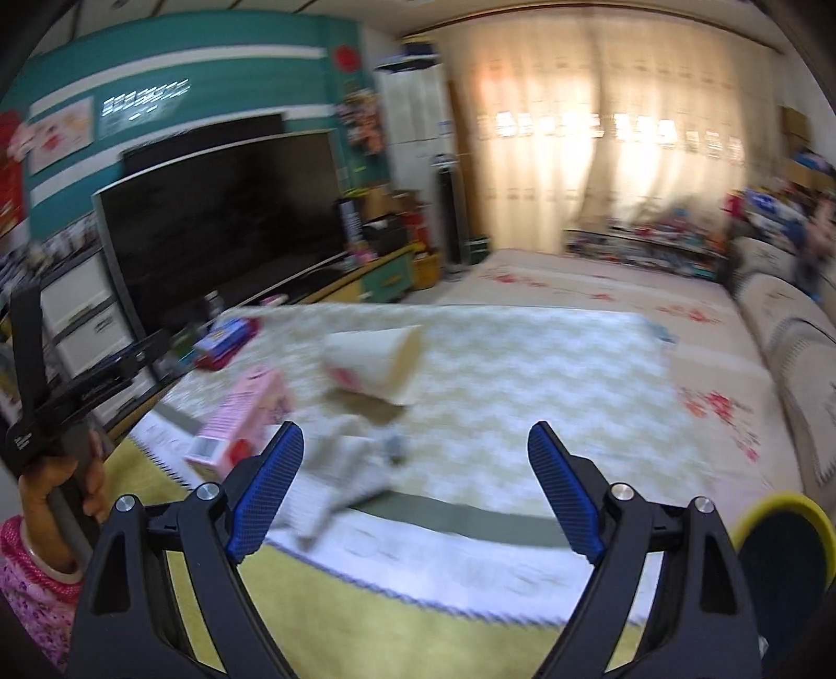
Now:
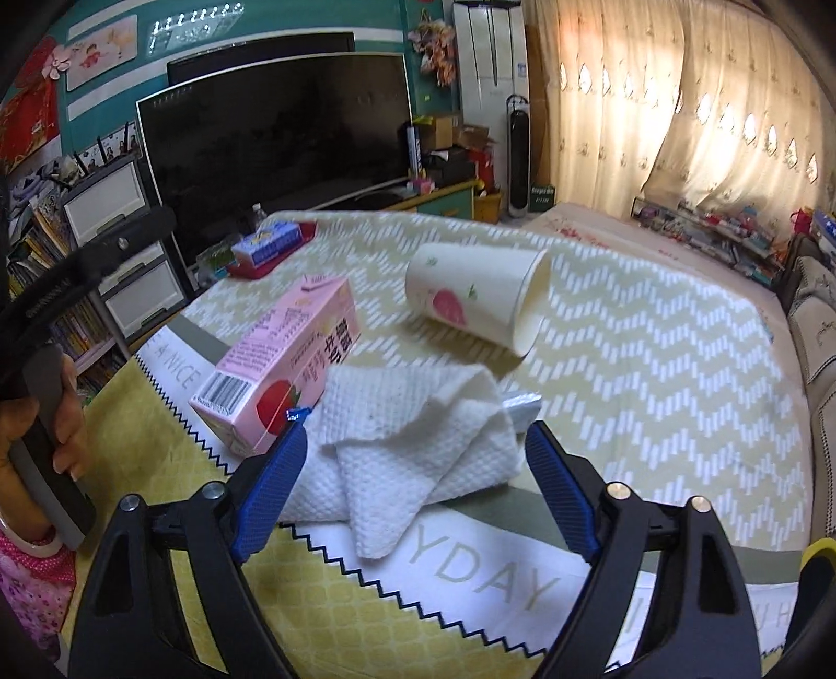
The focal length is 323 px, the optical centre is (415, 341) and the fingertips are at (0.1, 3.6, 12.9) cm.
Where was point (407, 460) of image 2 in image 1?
[318, 477]
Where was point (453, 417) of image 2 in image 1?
[341, 448]
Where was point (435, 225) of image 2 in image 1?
[345, 313]
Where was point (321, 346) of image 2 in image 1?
[265, 415]
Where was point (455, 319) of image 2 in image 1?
[358, 387]
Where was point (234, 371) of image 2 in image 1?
[210, 435]
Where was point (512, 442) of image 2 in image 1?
[383, 460]
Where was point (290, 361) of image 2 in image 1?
[246, 426]
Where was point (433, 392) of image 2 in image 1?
[325, 433]
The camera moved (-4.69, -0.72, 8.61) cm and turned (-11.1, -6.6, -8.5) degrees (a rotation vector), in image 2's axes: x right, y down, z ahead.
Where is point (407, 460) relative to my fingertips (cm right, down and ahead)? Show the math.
Same point in image 1: (318, 477)
Lens distortion: too large to triangulate
Depth ≈ 12.2 cm
Right of the camera ≈ -0.3 cm
Down from the camera ≈ 4.7 cm
From the fingertips = (right, down, depth) - fingertips = (-0.3, 4.7, 12.2) - (0.1, 3.6, 12.9) = (-0.4, 1.1, -0.7) cm
Between the fingers? yes
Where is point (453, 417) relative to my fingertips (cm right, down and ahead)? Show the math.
Same point in image 1: (341, 448)
Lens distortion: too large to triangulate
Depth ≈ 12.3 cm
Right of the camera = (x - centre x) · depth / focal length = (453 - 415) · 12.3 / 323 = 1.4 cm
Down from the camera = (y - centre y) · depth / focal length = (417 - 341) · 12.3 / 323 = 2.9 cm
From the fingertips = (right, down, depth) - fingertips = (1.4, 2.9, 12.3) - (0.1, 3.6, 12.9) = (1.3, -0.7, -0.6) cm
Between the fingers? yes
